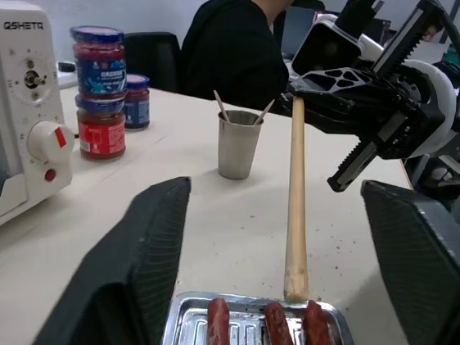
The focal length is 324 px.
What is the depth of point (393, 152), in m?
0.22
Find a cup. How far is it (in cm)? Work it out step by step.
Pixel: (239, 143)
Edge pixels: (241, 110), (241, 178)
Span in the image = 178 - 110 = 68 px
Real span ≈ 9.8 cm
Distance from the camera = focal length × real span / span in the image = 324 × 9.8 / 68 = 46.7 cm
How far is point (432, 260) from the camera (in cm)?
6.5
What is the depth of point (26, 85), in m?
0.27
